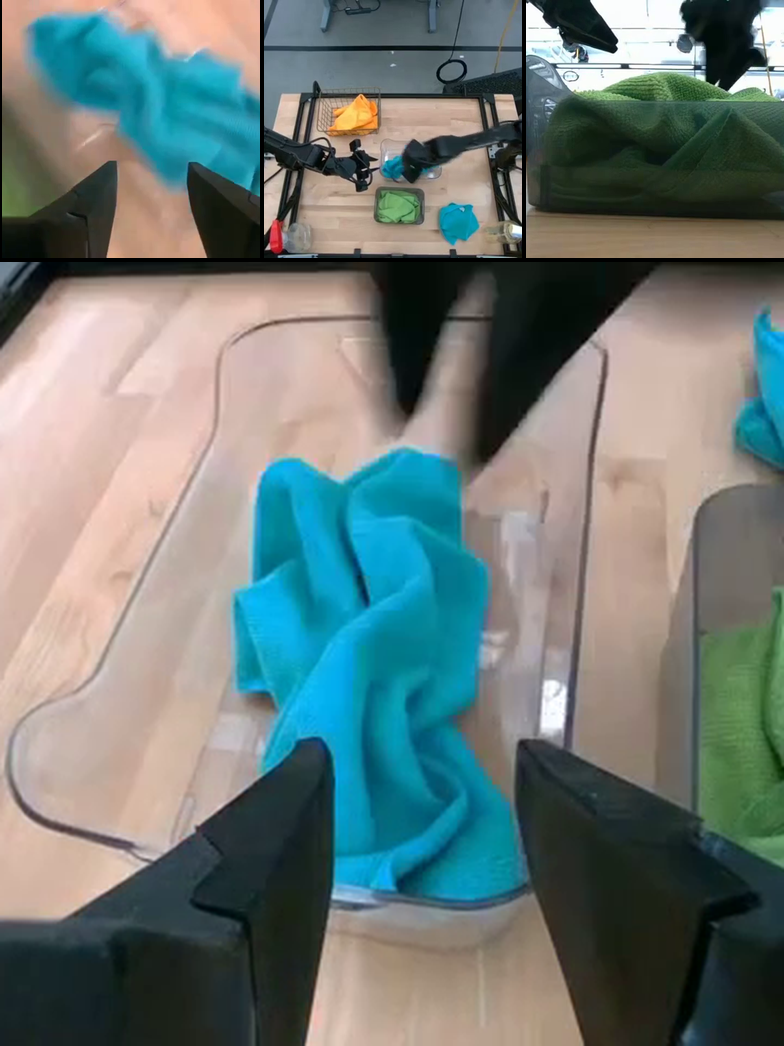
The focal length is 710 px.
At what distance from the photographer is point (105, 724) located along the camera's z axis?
34.1 centimetres

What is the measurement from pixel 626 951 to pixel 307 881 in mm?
35

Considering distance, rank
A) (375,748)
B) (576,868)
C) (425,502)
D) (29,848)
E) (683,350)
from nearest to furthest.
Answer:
(576,868)
(375,748)
(29,848)
(425,502)
(683,350)

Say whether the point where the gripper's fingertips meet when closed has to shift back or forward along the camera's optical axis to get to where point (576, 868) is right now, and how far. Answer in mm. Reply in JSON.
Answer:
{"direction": "back", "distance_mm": 26}

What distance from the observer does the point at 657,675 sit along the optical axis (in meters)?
0.330

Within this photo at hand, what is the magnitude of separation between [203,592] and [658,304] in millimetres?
370

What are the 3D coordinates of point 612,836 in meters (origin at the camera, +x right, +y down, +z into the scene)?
(0.023, 0.019, 0.075)

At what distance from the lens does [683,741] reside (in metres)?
0.241

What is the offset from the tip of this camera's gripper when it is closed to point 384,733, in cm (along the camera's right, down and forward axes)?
(-0.8, 1.0, 15.5)

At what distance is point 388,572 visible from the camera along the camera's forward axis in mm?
300

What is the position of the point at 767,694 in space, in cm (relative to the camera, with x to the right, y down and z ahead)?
(12.7, 1.4, 24.4)

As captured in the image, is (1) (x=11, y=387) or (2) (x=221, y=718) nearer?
(2) (x=221, y=718)

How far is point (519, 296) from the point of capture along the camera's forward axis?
0.535 ft

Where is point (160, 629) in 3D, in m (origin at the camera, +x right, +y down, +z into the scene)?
(-0.124, -0.013, 0.372)

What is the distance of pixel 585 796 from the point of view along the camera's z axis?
84 millimetres

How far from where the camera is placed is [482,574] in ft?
1.138

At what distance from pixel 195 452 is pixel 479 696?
10.03 inches

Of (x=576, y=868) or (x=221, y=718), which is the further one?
(x=221, y=718)

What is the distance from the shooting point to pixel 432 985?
0.863ft

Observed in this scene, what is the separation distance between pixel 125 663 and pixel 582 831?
323 mm

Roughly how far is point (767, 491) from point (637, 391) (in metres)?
0.197

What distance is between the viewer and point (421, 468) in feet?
1.206

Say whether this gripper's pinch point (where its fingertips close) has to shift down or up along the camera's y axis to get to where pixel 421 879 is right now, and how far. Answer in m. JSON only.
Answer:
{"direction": "down", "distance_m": 0.061}

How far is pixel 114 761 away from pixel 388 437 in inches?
9.92

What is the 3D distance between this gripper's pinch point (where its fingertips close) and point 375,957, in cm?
18.8

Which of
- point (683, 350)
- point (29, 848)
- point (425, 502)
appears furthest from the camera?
point (683, 350)

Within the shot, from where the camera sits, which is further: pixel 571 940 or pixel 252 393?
pixel 252 393
